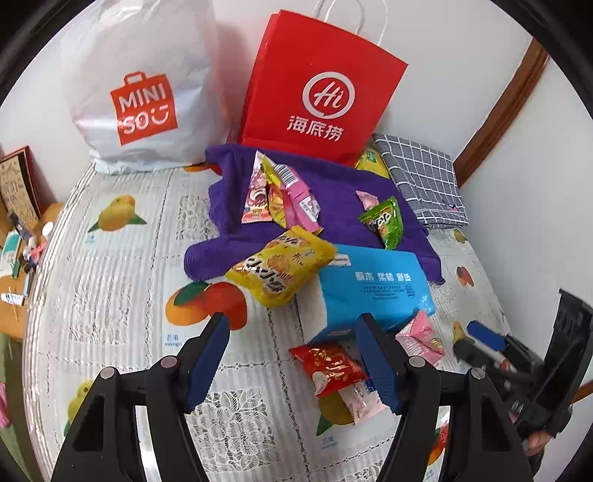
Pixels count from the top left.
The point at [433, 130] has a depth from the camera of 47 centimetres.
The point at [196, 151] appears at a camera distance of 30 centimetres.
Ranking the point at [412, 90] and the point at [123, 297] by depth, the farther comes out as the point at [412, 90].
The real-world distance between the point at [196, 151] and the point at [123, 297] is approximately 23 centimetres.
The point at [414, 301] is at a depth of 22 centimetres.
